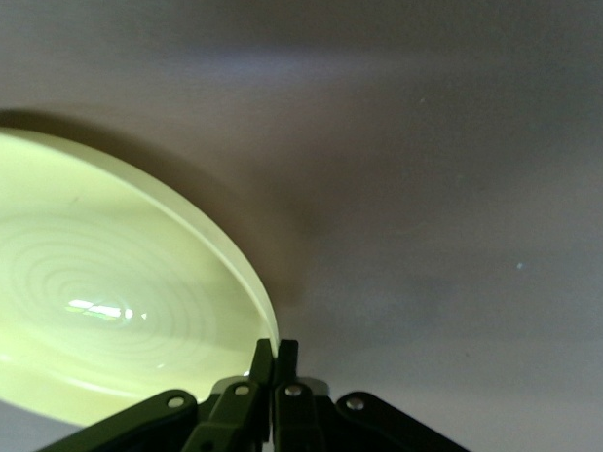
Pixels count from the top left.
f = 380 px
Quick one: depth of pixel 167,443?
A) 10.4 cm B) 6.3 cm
A
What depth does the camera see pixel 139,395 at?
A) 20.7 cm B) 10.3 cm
A
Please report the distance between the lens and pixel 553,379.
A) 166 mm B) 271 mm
A
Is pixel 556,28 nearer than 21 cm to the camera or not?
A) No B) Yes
B
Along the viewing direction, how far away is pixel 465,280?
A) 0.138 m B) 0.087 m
A
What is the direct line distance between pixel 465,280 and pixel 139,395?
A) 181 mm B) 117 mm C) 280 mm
A
